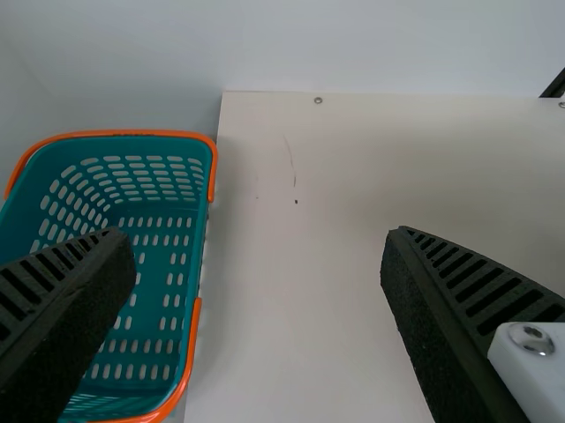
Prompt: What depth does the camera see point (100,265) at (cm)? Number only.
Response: 9.2

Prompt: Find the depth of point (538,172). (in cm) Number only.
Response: 53.9

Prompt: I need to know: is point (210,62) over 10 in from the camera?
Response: yes

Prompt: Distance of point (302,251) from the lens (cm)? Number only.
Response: 47.0

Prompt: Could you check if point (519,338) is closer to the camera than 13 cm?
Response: yes

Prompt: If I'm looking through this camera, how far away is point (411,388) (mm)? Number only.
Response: 393

